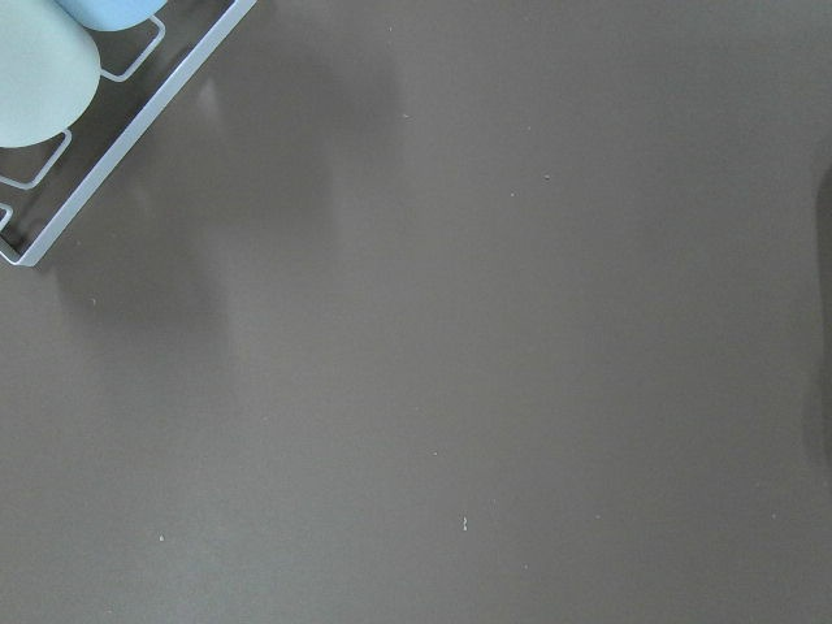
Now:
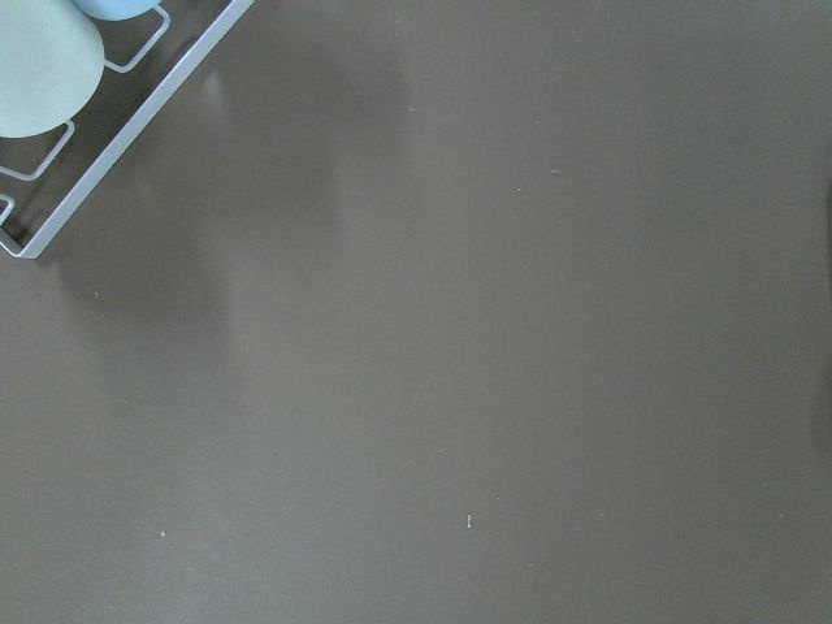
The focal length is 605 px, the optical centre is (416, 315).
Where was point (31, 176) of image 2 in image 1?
[30, 184]
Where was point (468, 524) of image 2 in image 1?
[464, 527]
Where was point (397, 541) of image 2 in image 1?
[393, 544]
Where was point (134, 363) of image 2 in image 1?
[132, 369]
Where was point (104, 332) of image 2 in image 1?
[102, 338]
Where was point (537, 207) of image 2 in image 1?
[530, 211]
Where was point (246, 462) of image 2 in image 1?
[243, 466]
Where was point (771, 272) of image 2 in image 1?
[762, 274]
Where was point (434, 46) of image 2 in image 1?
[427, 53]
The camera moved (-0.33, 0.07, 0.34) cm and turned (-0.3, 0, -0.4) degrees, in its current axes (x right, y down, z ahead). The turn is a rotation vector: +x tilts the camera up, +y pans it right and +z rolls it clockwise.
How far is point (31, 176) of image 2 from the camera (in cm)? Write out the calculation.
Match in image 1: (30, 184)
Lens distortion: small
Corrected for the turn = (30, 184) rotated by (0.3, 0, 0.4) degrees = (30, 178)
Shift in y = 178 − 176 = 2 px, too small to triangulate
Estimated depth ≈ 36.7 cm
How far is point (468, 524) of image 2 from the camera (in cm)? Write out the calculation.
Match in image 1: (464, 527)
Lens distortion: small
Corrected for the turn = (464, 527) rotated by (0.3, 0, 0.4) degrees = (462, 524)
Shift in x = 462 − 468 = -6 px, too small to triangulate
Estimated depth ≈ 35.1 cm
